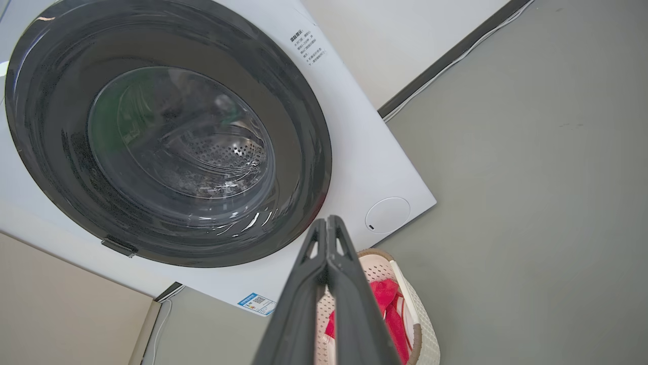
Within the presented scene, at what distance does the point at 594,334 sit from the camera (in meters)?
0.312

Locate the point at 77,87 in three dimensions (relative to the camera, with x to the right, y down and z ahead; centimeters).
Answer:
(-33.4, -13.1, 32.3)

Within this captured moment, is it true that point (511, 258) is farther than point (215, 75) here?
Yes

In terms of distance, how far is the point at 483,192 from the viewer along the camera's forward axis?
1.781ft

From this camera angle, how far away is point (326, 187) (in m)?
0.454

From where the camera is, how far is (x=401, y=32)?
0.800m

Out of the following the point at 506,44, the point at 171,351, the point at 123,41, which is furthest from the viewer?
the point at 171,351

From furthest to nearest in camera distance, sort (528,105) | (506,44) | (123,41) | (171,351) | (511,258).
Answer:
(171,351) > (506,44) > (528,105) > (511,258) > (123,41)

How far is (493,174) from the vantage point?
0.553 metres

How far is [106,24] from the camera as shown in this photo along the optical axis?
0.936 ft

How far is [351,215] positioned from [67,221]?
544 mm

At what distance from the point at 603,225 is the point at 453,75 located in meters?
0.653

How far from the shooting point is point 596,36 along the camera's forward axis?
573 millimetres

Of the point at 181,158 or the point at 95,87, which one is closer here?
the point at 95,87

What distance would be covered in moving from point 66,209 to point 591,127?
0.982 metres

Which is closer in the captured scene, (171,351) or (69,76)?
(69,76)

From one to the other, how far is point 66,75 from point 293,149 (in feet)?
1.040

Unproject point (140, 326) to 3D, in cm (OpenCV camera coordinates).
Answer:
(-92.2, 72.3, 122.5)

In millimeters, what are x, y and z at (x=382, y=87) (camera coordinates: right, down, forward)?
(212, -343, 890)

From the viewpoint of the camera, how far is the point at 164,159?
455 mm

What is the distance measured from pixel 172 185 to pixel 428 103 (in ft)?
2.646

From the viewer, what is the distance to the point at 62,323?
1.007 m

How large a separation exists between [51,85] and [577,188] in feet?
2.734
